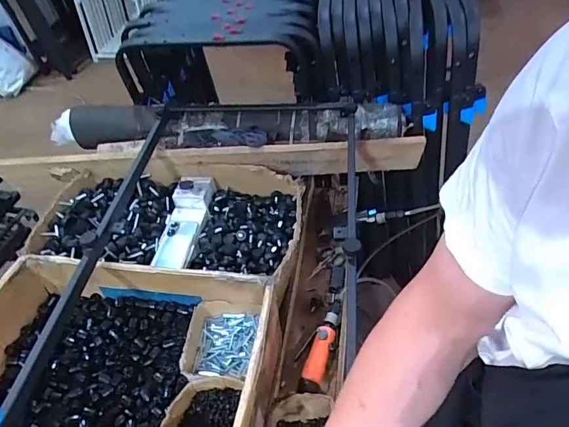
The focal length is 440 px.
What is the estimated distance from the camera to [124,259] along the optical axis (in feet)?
3.260

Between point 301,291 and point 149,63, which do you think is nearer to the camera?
point 301,291

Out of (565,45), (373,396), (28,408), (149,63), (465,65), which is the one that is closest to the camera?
(565,45)

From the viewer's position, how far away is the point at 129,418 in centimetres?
78.9

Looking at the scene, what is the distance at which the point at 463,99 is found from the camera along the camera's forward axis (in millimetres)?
1079

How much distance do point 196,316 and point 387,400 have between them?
50.5 cm

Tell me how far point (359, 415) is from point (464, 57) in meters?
0.825

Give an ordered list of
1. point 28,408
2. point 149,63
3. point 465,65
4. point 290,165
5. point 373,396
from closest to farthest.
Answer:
point 373,396 → point 28,408 → point 465,65 → point 290,165 → point 149,63

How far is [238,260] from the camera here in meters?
0.959

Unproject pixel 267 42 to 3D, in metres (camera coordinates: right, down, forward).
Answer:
(-0.042, -0.409, 1.050)

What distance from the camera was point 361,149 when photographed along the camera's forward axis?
3.508ft

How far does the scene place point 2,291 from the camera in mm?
843

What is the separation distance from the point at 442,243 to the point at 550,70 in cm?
19.6

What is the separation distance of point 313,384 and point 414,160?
2.005ft

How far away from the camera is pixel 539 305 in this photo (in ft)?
0.948

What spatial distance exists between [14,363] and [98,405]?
19.4cm

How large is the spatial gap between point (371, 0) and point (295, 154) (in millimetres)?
382

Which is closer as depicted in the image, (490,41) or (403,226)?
(490,41)

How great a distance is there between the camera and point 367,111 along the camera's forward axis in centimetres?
109.4

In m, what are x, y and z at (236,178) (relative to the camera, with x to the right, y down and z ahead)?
(-0.121, -0.089, 1.115)

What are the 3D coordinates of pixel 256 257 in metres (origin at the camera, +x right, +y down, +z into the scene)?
(-0.061, 0.096, 0.962)

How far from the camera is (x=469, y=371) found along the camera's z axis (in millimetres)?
476

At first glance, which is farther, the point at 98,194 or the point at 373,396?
the point at 98,194
